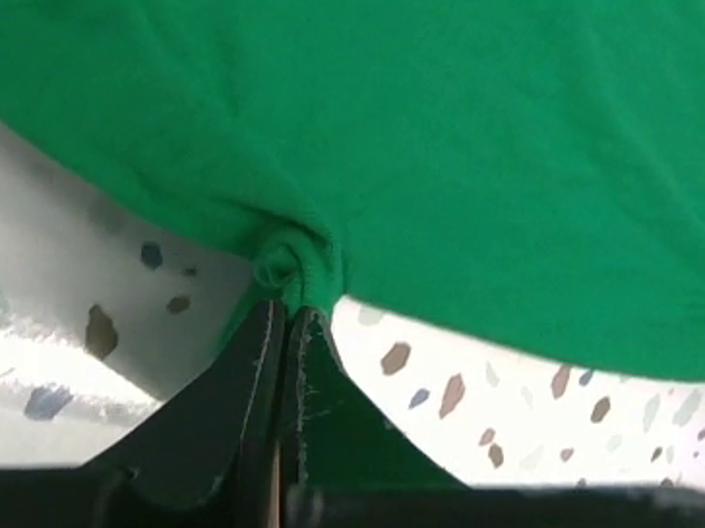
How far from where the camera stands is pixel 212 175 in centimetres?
24.0

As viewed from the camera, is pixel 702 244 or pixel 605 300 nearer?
pixel 605 300

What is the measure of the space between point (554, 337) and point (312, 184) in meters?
0.158

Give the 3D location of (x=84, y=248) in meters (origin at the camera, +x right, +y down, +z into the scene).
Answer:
(-0.087, -0.005, 0.243)

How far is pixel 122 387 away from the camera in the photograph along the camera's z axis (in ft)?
0.851

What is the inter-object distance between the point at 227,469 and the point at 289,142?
0.209m

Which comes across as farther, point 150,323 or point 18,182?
point 150,323

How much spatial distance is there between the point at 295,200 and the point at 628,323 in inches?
8.96

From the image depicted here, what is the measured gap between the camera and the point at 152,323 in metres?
0.260

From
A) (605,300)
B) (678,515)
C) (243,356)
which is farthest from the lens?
(605,300)

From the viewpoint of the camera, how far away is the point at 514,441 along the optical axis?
1.227ft

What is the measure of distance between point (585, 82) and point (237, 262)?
0.629 feet

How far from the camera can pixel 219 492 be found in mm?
67

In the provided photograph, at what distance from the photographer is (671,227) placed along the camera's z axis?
16.07 inches

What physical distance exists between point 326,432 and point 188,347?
0.190 meters

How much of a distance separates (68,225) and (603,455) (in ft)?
1.010

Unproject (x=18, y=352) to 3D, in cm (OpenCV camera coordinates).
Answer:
(-10.6, 2.8, 23.8)

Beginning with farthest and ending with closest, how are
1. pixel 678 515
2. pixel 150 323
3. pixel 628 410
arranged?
pixel 628 410, pixel 150 323, pixel 678 515

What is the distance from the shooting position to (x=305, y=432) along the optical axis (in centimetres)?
8.9

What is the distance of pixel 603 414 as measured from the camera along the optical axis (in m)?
0.410

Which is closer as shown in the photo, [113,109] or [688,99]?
[113,109]

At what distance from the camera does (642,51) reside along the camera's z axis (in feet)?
1.224

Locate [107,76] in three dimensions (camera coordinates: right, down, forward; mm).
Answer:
(-74, -57, 223)
